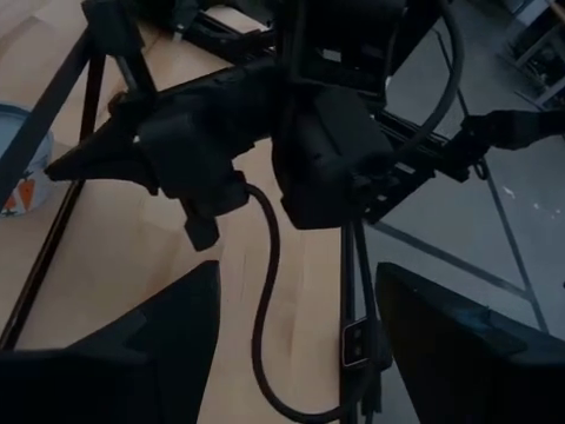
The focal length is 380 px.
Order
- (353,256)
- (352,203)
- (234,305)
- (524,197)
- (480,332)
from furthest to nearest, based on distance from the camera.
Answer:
(524,197) > (353,256) > (234,305) > (352,203) > (480,332)

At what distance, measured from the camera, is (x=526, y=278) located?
2.267 m

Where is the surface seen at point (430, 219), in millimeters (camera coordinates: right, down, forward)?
(828, 44, 2168)

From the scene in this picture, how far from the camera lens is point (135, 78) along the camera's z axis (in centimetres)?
24.7

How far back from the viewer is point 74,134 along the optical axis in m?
0.407

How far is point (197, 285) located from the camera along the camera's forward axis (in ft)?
0.278

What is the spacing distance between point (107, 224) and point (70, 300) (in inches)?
3.29

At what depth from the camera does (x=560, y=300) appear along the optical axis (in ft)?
7.588

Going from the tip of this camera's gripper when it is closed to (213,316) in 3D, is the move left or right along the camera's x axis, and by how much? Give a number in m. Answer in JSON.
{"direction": "left", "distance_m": 0.023}

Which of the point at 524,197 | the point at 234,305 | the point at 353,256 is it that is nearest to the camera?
the point at 234,305

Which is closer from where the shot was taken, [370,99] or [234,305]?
[370,99]

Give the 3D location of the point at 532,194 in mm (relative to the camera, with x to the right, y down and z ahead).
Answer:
(1953, -133, 3027)

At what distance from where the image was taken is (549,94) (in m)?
4.504

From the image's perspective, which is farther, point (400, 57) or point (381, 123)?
point (381, 123)

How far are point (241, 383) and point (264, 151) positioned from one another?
0.314 meters

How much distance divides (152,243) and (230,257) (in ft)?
0.273

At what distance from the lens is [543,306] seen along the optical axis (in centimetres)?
218.7

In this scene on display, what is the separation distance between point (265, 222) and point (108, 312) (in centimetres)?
20.6

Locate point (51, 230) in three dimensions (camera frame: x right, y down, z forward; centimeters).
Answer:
(-20.0, 1.6, 31.9)

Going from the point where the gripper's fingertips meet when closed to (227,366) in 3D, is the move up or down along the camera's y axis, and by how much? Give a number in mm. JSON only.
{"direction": "down", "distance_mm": 120}

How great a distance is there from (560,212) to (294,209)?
3.622m

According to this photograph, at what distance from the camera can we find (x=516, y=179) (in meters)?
3.049

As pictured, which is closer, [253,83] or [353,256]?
[253,83]

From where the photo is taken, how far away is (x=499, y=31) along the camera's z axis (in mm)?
5247

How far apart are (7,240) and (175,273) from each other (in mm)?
145

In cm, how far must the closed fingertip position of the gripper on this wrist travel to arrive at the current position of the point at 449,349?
4.5

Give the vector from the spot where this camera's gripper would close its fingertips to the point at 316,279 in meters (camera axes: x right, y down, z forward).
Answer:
(0.033, 0.059, 0.340)
